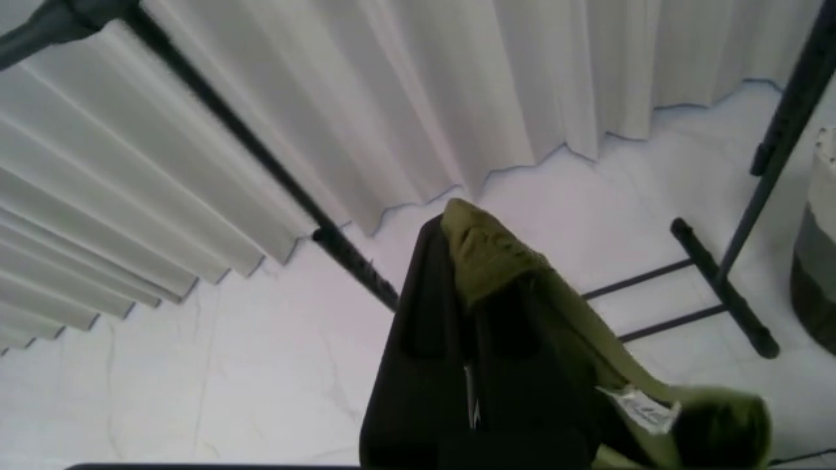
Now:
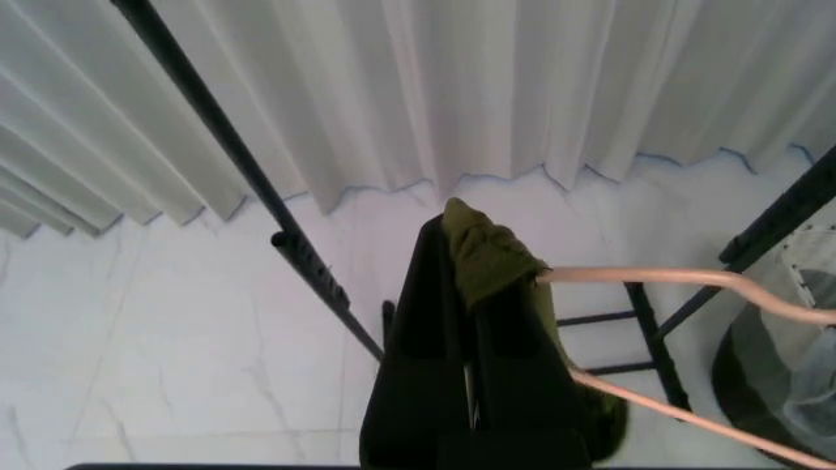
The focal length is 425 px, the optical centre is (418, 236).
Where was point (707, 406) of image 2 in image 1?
[794, 338]
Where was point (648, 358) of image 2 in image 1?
[717, 301]
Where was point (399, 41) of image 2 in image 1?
[397, 61]
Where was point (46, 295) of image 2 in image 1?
[148, 362]
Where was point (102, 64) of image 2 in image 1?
[159, 147]
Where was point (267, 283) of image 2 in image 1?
[330, 311]
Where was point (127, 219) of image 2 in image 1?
[202, 282]
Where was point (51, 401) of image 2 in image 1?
[167, 452]
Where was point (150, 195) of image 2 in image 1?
[217, 254]
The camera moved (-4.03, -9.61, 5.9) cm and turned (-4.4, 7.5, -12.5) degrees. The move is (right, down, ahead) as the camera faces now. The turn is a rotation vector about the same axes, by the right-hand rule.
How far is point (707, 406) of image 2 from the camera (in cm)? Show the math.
Match in image 1: (794, 338)
Lens distortion: small
Without the rotation = (794, 338) rotated by (4.4, -7.5, 12.5) degrees = (676, 361)
Parallax in y = 361 - 406 = -45 px
Pixels from centre = 361 - 236 = 125 px
Depth = (focal length · move down - pixels from centre · move ahead) / parallax = (425 · (-9.61) - 125 · 5.9) / (-45) = (-4084.25 - 737.5) / (-45) = -4821.75 / (-45) = 107.2 cm
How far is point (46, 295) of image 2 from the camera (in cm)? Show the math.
Match in image 1: (148, 362)
Lens distortion: too large to triangulate
Estimated depth ≈ 147.7 cm
